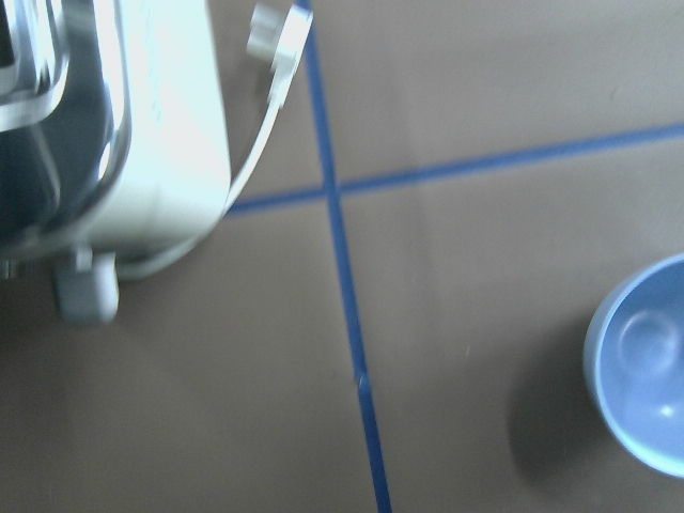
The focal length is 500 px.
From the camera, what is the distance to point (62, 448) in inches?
14.02

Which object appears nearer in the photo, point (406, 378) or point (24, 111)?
point (24, 111)

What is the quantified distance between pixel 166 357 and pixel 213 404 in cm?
4.7

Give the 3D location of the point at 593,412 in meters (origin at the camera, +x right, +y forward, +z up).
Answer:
(0.177, 0.351, -0.108)

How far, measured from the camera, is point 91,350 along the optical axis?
0.35 m

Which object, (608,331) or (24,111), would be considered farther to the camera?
(608,331)

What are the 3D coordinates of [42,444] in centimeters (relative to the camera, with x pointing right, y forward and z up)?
(-21.6, 35.6, -13.3)

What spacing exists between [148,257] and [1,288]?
4.37 inches

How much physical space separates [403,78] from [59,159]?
0.803ft

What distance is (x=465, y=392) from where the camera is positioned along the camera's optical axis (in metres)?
0.35

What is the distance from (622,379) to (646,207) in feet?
0.40

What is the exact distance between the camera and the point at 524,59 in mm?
348

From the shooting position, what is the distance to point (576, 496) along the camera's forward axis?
1.152ft

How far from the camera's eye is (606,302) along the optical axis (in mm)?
340

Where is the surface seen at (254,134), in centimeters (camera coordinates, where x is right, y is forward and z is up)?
(-6.2, 35.0, 8.8)

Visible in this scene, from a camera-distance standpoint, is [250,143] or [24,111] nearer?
[24,111]

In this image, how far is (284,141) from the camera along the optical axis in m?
0.35

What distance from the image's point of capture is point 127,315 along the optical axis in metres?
0.35

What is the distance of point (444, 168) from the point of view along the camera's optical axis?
13.80 inches

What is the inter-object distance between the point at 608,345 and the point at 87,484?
384mm

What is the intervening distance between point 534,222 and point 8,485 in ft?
1.39
